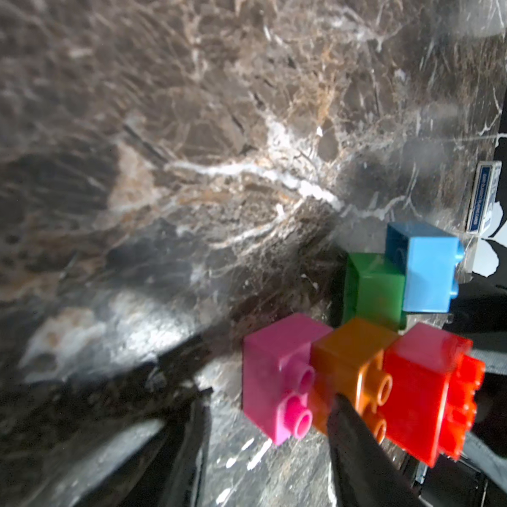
Query: How far must the end effector travel sideways and vertically to aim directly at the green brick seen at x=373, y=280, in inches? Answer in JSON. Positive means right and up.
Result: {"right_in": 1.9, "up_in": 0.8}
Query: Does reaching the blue brick seen at x=424, y=250 mean moving the hand left or right? Answer in JSON.
Result: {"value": "right"}
Query: From the tips of the fingers, how far forward along the approach axis is the blue brick seen at x=424, y=250, in inches? Answer in JSON.
Result: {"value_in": 1.6}
Query: Along the approach vector, what's the offset from the TCP to the green brick seen at x=373, y=280, in inches? Answer in JSON.
Result: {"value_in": 1.6}
